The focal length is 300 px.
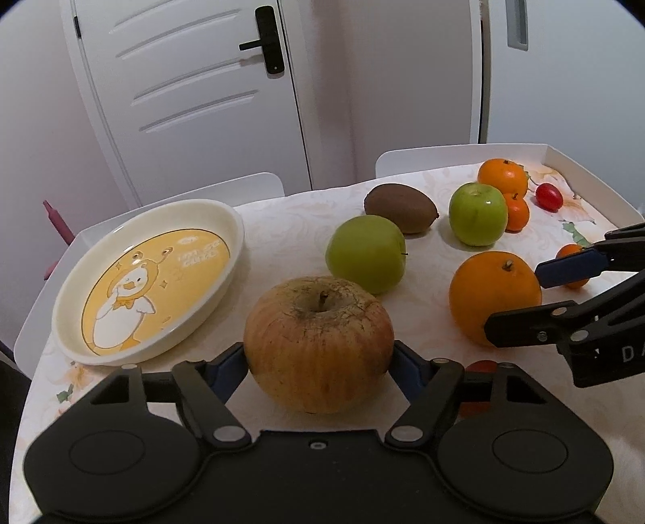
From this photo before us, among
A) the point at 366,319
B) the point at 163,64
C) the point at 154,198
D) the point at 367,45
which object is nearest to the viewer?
the point at 366,319

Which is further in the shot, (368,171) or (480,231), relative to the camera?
(368,171)

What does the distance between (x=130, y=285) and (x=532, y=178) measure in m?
0.484

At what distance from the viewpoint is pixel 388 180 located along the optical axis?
32.0 centimetres

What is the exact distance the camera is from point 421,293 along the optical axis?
20.6cm

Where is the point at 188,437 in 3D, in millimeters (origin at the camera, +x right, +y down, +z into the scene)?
(-29, 35, 56)

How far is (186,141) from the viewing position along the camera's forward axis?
1016 mm

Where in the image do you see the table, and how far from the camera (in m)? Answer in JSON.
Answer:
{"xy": [282, 226], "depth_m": 0.287}

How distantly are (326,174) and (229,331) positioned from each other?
1139mm

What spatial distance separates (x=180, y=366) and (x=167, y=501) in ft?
0.200

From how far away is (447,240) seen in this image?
244 mm

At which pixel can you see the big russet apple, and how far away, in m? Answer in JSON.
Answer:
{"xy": [319, 343], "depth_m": 0.114}

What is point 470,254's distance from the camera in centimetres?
22.7

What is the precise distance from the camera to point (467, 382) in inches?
3.40

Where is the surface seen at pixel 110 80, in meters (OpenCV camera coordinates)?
(-0.799, -0.764, 0.750)

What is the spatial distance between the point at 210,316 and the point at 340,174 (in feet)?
3.748

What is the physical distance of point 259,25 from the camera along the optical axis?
751 mm

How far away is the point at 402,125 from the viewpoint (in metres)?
0.615
